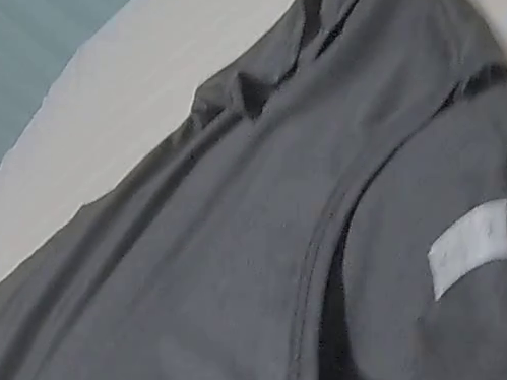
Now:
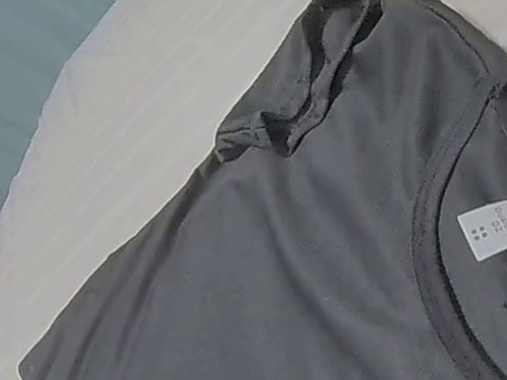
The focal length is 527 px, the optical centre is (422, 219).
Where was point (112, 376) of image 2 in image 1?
[41, 347]
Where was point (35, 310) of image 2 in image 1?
out of view
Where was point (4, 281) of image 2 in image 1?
out of view
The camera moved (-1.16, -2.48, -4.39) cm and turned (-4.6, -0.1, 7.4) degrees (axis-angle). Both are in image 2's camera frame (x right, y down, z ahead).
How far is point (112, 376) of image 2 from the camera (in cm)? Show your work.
Match in image 1: (41, 347)
Lens distortion: too large to triangulate
Estimated depth ≈ 36.4 cm
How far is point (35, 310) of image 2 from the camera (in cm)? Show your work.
Match in image 1: out of view, so can't triangulate
Estimated depth ≈ 58.1 cm
